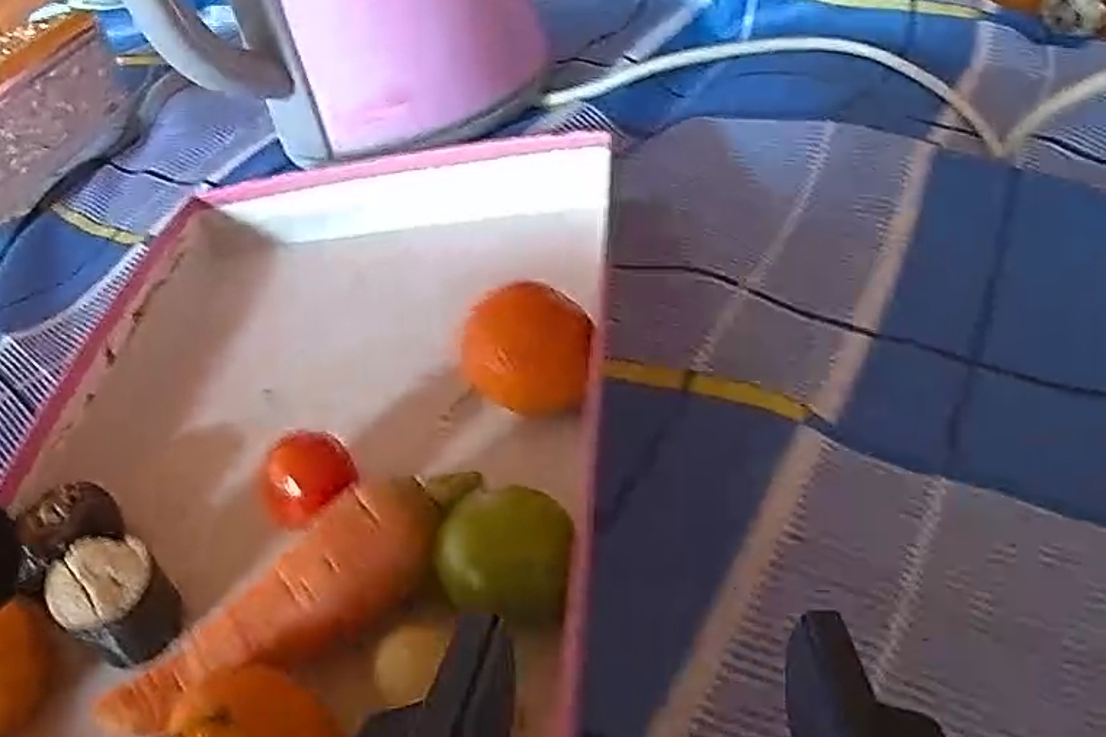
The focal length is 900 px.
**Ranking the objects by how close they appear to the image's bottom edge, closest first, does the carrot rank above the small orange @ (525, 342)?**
yes

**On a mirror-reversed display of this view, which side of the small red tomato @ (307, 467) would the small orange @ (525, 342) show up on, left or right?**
left

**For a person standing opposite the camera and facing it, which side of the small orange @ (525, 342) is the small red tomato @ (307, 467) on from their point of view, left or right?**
right

